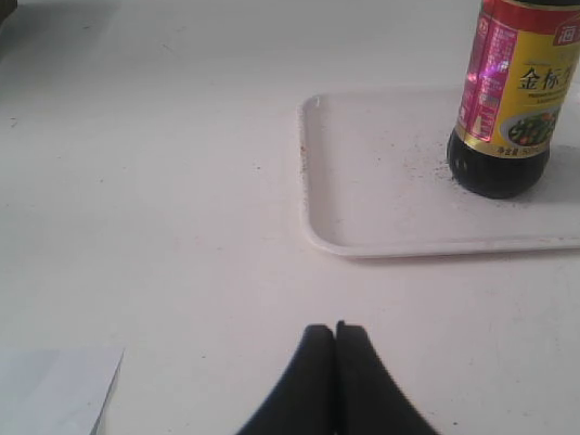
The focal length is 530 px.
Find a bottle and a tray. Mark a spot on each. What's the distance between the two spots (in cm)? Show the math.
Bottle: pixel (519, 88), depth ≈ 30.7 cm
Tray: pixel (351, 192), depth ≈ 37.3 cm
Difference across the image ≈ 10.8 cm
Depth difference = 37.3 − 30.7 = 6.6 cm
Total distance = √(difference across the image² + depth difference²) = √(10.8² + 6.6²) = 12.7 cm
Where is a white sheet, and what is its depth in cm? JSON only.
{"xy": [37, 420], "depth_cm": 25.2}
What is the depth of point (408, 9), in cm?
62.4
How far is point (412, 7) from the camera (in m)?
0.626
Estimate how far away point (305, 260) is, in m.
0.326
